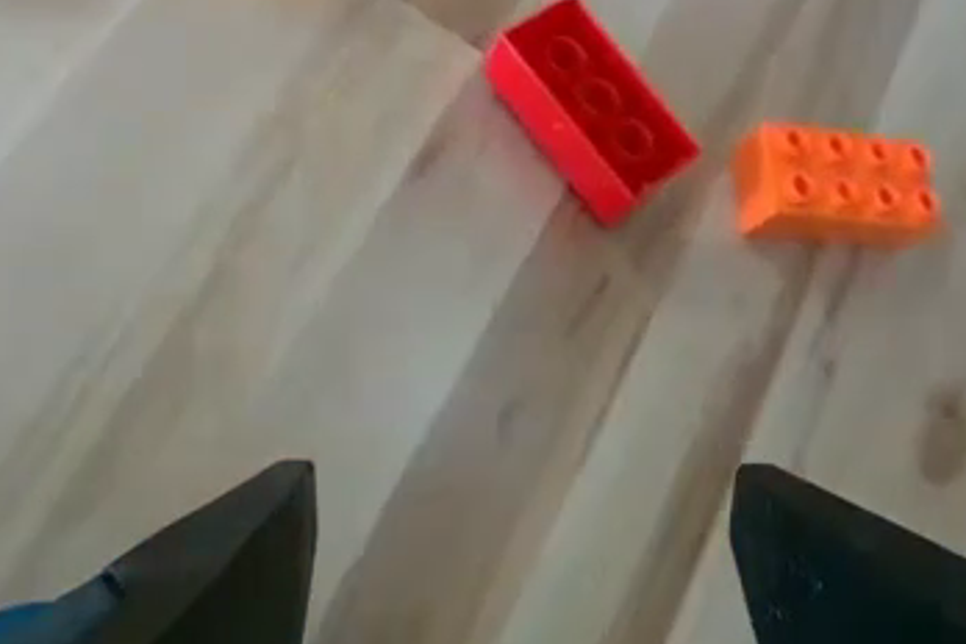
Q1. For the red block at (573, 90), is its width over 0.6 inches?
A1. Yep

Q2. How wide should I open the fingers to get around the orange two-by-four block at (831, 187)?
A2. Approximately 1.4 inches

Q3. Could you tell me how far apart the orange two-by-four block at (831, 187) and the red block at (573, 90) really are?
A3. Approximately 3.5 inches

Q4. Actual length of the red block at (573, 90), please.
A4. Approximately 2.5 inches

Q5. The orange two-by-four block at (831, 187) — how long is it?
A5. Approximately 2.5 inches

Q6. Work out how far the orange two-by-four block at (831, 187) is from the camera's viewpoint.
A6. Approximately 11.1 inches

